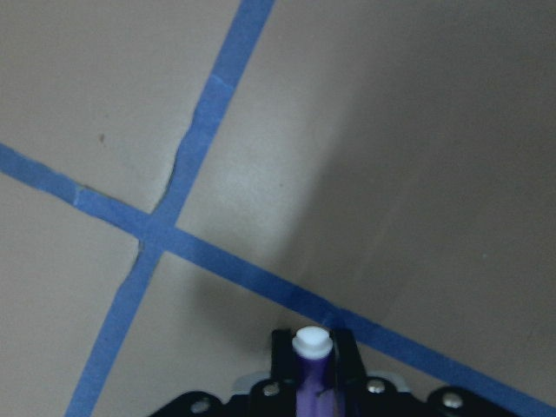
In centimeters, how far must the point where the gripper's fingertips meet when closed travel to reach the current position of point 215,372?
3.9

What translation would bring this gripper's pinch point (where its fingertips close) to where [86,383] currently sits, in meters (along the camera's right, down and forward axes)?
(-0.092, 0.013, 0.004)

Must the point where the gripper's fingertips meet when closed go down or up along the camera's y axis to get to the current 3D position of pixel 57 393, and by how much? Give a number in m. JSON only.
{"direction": "down", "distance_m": 0.019}

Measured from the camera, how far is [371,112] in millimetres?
136

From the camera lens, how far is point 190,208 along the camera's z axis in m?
0.146

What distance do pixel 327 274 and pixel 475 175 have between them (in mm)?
63

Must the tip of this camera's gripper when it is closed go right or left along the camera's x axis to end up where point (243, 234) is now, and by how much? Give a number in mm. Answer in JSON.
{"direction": "left", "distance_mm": 26}

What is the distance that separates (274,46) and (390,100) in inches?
1.68

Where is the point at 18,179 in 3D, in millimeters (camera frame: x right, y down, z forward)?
(-96, -11, 147)

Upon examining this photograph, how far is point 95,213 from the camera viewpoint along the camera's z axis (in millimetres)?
148

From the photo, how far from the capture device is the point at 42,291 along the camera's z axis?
0.156m

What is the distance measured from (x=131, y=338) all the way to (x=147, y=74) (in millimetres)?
100

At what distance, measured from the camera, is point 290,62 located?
0.440 ft

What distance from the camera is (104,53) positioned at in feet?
0.447

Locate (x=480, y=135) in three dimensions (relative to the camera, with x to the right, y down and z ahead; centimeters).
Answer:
(6.8, -2.5, 13.6)

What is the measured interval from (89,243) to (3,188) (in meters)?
0.037

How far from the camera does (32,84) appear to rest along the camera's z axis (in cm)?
14.0

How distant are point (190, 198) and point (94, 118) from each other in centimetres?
4.3

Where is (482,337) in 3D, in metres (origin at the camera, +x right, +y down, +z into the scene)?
(0.076, 0.048, 0.152)

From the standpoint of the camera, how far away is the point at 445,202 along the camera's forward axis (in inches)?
5.57

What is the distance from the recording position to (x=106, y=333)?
15.9 cm

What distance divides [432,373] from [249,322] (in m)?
0.073
